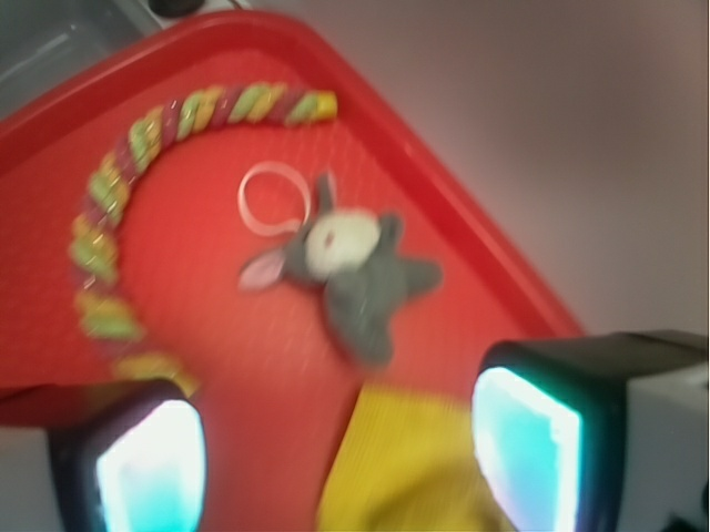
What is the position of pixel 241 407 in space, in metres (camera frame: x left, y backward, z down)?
(0.040, -0.150, 0.056)

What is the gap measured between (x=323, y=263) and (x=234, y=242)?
5.3 cm

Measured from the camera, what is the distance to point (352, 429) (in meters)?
0.146

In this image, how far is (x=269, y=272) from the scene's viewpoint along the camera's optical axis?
16.1 cm

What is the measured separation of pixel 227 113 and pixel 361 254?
0.335 ft

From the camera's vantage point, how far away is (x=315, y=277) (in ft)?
0.481

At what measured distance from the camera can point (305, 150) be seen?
190 mm

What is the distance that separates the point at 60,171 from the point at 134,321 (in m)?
0.089

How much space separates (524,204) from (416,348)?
0.102 metres

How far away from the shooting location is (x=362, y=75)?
0.663 feet

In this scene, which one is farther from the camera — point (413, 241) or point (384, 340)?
point (413, 241)

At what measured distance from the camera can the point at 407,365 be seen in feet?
0.542

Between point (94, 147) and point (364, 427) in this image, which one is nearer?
point (364, 427)

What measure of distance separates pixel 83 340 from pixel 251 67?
0.536ft

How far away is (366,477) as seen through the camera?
0.459 feet

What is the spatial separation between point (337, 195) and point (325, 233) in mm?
51

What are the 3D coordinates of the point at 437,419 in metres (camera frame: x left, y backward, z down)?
(-0.041, -0.146, 0.060)

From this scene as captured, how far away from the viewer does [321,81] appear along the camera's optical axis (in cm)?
19.8

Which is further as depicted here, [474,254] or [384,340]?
[474,254]

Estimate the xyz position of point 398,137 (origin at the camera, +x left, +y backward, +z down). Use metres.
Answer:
(-0.032, -0.189, -0.069)

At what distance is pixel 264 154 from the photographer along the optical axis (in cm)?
18.5
